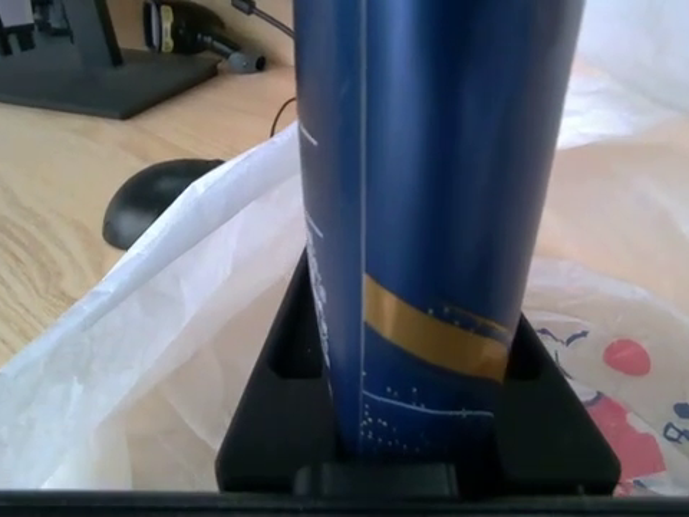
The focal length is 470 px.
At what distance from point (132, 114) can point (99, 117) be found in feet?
0.101

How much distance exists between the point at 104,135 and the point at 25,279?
0.674ft

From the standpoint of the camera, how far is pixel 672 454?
159mm

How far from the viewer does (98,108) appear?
1.444ft

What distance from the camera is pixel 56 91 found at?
1.534 ft

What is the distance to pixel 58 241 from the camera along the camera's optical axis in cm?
28.2

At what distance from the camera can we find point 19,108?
455 millimetres

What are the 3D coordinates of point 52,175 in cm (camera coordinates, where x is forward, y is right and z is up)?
(34.9, -21.6, 6.1)

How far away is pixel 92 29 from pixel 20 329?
0.408 m

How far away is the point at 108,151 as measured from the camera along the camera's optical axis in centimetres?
38.8

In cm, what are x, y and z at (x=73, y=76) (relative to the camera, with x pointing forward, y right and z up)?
(49.9, -28.7, 19.3)

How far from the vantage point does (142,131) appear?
0.424 m

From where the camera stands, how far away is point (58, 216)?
306 millimetres

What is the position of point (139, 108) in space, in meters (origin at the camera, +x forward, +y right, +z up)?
(0.453, -0.197, 0.145)

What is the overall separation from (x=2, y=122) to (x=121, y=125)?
0.104m

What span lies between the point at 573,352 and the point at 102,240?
0.266 metres

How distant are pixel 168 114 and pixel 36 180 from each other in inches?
5.99

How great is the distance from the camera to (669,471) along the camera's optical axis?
154mm
